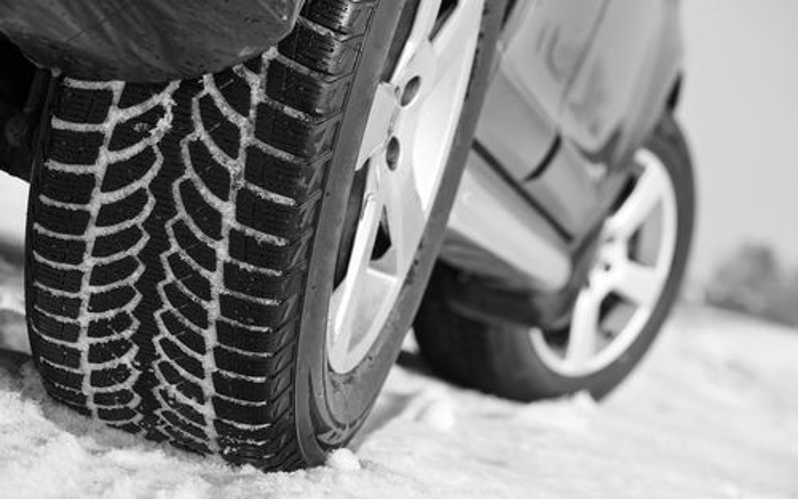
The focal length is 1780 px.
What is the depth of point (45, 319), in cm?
219.0
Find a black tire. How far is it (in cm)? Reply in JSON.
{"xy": [514, 346], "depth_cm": 330.1}
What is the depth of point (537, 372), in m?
3.333
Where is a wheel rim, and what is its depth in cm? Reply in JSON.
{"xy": [620, 278], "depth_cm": 348.7}
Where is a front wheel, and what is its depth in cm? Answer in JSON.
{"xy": [597, 305], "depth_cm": 345.4}
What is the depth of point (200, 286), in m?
2.129
